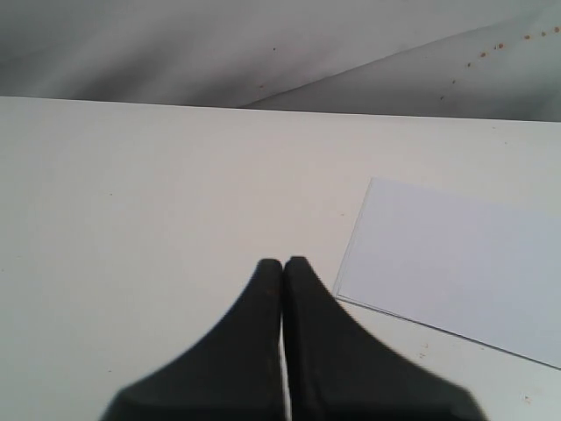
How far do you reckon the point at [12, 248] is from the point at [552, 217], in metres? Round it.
Around 0.58 m.
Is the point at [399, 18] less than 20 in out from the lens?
No.
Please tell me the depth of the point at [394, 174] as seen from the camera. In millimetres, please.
Around 560 mm.
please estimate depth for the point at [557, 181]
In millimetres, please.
Around 559 mm.
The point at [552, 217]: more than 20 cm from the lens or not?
Yes.
